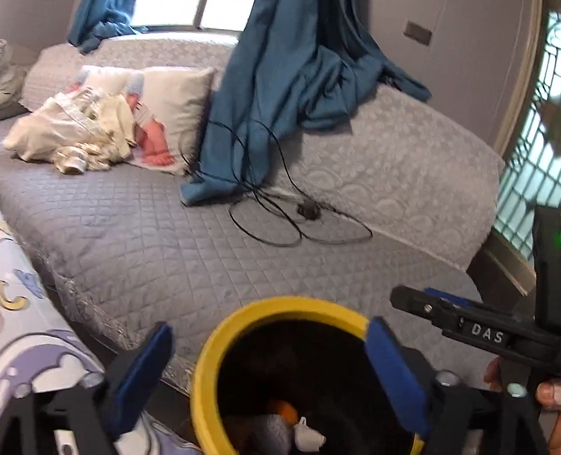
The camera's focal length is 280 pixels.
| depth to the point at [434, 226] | 0.819 m. |
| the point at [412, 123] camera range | 0.800 m. |
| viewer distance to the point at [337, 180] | 0.863 m. |
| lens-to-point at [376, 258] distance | 0.712 m. |
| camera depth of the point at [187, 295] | 0.415 m. |
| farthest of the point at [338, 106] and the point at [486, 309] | The point at [338, 106]. |
